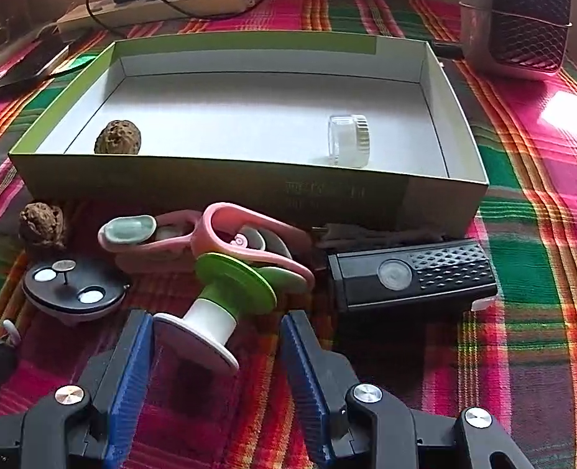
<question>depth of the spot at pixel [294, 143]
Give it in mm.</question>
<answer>Roughly 214 mm from the viewpoint.</answer>
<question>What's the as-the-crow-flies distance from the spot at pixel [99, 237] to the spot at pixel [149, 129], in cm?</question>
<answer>About 10.9 cm.</answer>
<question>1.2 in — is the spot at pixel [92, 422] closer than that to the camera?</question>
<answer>No</answer>
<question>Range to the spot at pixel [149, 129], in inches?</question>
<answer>Its depth is about 9.0 in.</answer>
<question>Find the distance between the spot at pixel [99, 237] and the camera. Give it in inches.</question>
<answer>5.7 in.</answer>
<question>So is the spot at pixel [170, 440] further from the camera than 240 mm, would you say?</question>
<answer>No</answer>
